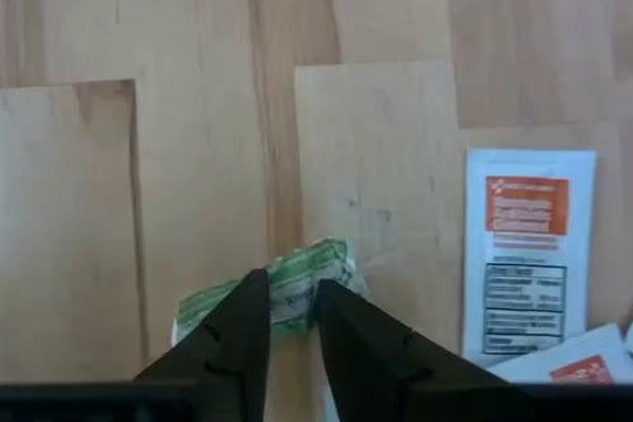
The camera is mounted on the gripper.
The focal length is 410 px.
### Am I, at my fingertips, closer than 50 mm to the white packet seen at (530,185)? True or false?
False

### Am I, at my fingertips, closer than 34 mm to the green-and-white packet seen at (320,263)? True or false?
True

